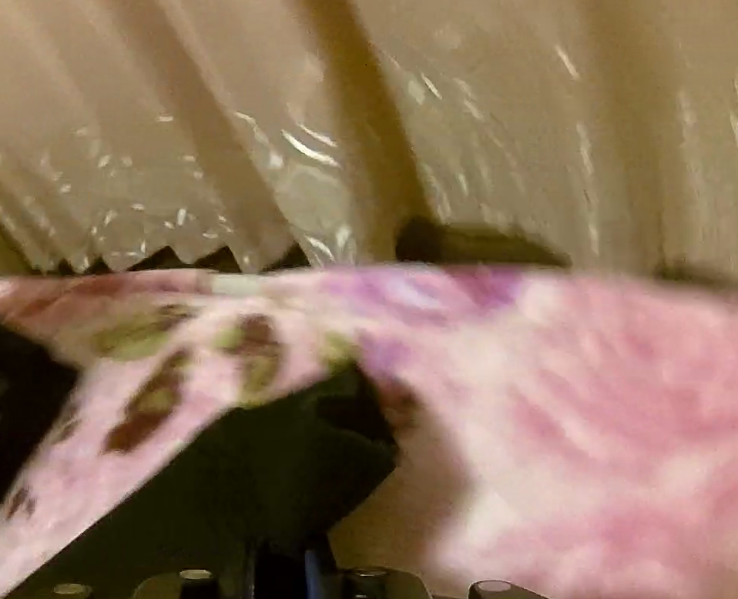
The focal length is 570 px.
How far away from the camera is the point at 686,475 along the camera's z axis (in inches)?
5.41

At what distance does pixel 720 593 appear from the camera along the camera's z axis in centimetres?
11.2

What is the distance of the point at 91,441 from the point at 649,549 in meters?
0.217

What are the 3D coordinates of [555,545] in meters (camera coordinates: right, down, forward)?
(0.051, 0.062, 0.136)

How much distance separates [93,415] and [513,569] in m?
0.192

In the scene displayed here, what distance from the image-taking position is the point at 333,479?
14.6 cm

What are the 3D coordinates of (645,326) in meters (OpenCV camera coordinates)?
(0.093, 0.005, 0.178)

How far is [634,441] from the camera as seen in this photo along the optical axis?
150mm

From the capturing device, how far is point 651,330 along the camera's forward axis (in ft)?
0.577

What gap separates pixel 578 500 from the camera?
0.469 ft

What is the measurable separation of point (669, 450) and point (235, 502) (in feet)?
0.409

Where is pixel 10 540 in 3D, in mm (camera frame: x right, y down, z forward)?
(-152, 98, 193)

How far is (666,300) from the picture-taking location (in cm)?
18.3

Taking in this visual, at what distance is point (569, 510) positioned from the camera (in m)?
0.142

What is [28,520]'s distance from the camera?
199 millimetres

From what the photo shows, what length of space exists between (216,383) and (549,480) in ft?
0.440

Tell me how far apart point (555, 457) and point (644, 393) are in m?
0.036
